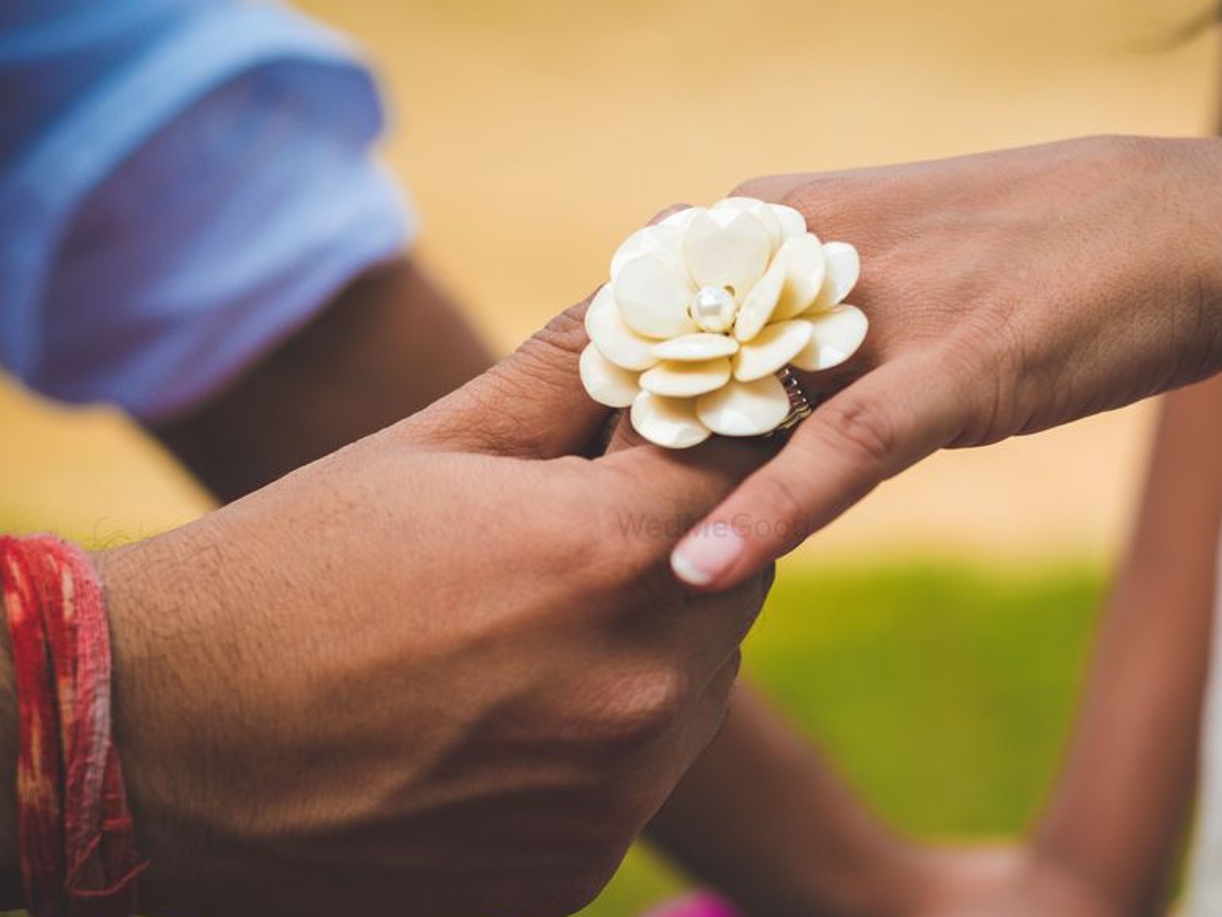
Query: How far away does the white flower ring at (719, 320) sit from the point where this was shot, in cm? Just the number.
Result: 36.6
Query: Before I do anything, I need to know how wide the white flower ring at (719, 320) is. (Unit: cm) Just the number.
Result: 5.0
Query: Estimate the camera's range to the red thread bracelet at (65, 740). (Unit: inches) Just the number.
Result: 14.0
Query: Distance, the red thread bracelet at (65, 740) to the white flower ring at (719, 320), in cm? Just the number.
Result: 12.5
